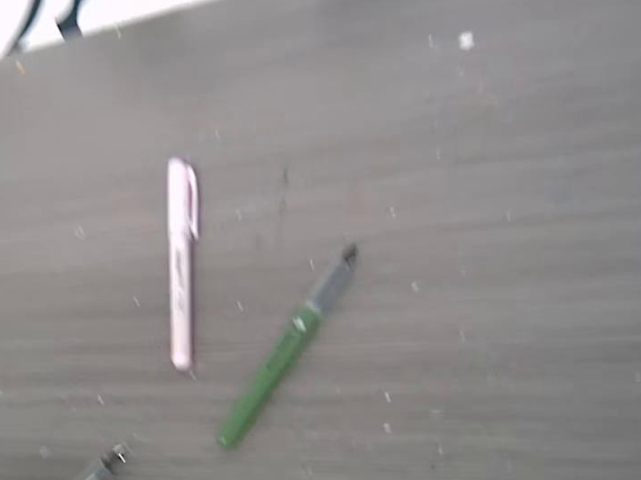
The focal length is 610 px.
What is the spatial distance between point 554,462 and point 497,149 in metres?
0.16

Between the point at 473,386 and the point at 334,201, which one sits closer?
the point at 473,386

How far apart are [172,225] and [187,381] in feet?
0.32

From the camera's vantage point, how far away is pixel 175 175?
0.39 meters

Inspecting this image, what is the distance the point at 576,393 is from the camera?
0.29 m

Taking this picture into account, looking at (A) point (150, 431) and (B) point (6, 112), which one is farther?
(B) point (6, 112)

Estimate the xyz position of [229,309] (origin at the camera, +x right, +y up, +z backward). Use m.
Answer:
(-0.052, -0.036, -0.343)

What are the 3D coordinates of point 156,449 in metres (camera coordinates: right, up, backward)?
(-0.085, -0.103, -0.300)

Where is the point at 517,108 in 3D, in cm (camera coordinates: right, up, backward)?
(9.8, 6.3, -38.9)

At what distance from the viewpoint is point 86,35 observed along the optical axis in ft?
1.75

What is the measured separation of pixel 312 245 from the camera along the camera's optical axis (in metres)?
0.36

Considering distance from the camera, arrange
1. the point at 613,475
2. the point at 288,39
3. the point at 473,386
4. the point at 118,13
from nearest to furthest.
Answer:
1. the point at 613,475
2. the point at 473,386
3. the point at 288,39
4. the point at 118,13

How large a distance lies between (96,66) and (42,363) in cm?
26.6

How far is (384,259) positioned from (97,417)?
0.18 meters

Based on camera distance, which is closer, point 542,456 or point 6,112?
point 542,456

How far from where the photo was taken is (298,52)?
0.46 metres

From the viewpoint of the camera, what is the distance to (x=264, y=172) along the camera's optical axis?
0.40 metres

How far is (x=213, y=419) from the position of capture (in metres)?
0.31

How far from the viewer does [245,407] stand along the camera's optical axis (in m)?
0.30

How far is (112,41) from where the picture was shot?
0.52m

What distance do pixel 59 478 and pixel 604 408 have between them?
0.26 m

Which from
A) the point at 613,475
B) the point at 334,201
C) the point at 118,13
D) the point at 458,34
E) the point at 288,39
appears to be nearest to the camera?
the point at 613,475

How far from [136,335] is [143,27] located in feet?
0.94
